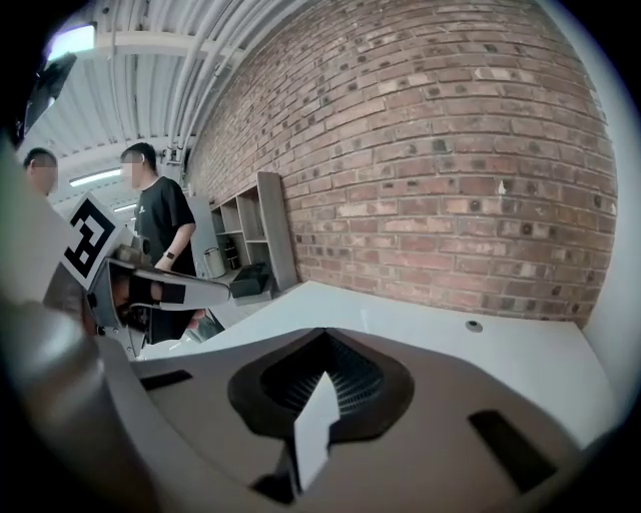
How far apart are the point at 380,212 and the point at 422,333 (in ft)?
1.301

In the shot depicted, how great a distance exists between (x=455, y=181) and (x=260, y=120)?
99.8 cm

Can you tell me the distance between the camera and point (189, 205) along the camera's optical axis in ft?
3.798

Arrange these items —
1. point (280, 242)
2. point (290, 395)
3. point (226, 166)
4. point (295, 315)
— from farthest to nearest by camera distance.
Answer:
point (226, 166) → point (280, 242) → point (295, 315) → point (290, 395)

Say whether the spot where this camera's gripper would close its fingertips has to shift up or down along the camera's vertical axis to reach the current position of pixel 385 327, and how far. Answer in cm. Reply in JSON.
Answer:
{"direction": "down", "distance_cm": 16.5}

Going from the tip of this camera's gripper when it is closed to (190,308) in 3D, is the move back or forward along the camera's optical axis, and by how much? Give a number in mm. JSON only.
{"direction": "forward", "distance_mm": 22}

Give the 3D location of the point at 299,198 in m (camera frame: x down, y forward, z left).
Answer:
(-0.267, 0.674, 0.109)

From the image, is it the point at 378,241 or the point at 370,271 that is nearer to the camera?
the point at 378,241

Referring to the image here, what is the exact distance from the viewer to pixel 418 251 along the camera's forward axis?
0.441 m

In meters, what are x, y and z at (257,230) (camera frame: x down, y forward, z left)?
(-0.156, 0.880, 0.401)

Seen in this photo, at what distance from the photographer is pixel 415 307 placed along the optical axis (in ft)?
1.566

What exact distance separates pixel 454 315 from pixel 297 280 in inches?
29.23

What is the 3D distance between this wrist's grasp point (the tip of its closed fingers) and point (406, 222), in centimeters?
45.5

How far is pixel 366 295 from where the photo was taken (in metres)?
0.602

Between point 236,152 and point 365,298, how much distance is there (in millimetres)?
1278

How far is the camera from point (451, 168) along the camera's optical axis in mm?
309

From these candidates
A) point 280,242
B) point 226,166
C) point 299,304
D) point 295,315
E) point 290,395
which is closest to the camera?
point 290,395

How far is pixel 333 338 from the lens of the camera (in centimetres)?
9.3

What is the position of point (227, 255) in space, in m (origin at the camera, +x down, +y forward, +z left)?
(-0.003, 1.167, 0.812)

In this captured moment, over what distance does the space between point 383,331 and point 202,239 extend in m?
1.487

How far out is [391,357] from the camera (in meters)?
0.065

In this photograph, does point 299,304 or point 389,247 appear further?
point 299,304

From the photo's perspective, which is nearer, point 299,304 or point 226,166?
point 299,304

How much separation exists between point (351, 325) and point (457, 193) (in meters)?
0.502

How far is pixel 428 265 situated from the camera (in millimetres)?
431

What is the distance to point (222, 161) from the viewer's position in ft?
3.569

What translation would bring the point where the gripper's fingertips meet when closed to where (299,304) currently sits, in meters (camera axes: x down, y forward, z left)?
(0.144, 0.499, 0.090)
